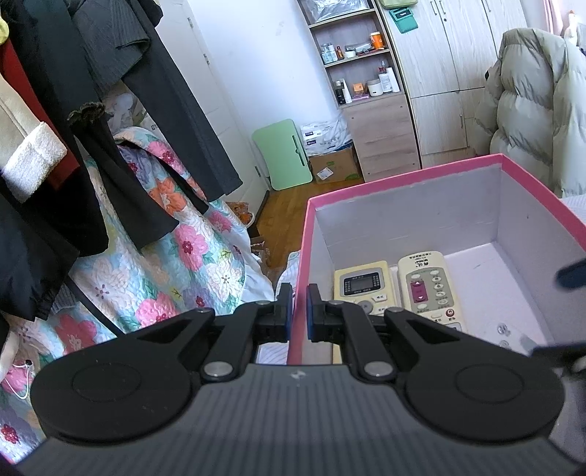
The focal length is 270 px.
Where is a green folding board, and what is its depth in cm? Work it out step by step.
Position in the image: (277, 141)
Edge pixels: (271, 124), (294, 186)
Size in the image = sqrt((294 - 271)**2 + (186 - 124)**2) = 66 px
Actual size ~ 58.1 cm
Distance = focal length * actual size / size in the image = 270 * 58.1 / 66 = 237.7 cm
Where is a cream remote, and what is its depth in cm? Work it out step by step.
Position in the image: (367, 285)
Edge pixels: (334, 298), (393, 285)
Size in the image = sqrt((393 - 334)**2 + (298 - 285)**2) = 60 px
Actual size ~ 5.5 cm
Distance = focal length * actual size / size in the image = 270 * 5.5 / 60 = 24.8 cm
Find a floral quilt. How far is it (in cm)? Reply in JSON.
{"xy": [202, 265], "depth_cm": 95.8}
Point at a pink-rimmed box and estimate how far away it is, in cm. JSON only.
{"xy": [503, 233], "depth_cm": 23.3}
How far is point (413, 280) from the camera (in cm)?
24.6
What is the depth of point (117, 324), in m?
0.56
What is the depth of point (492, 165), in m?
0.21
